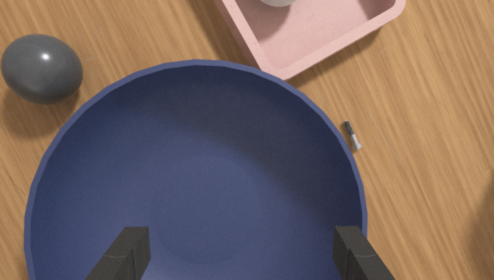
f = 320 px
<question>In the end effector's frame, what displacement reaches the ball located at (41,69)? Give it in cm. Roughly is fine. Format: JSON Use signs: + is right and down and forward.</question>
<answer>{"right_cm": -10, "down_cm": -7, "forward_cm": 5}</answer>
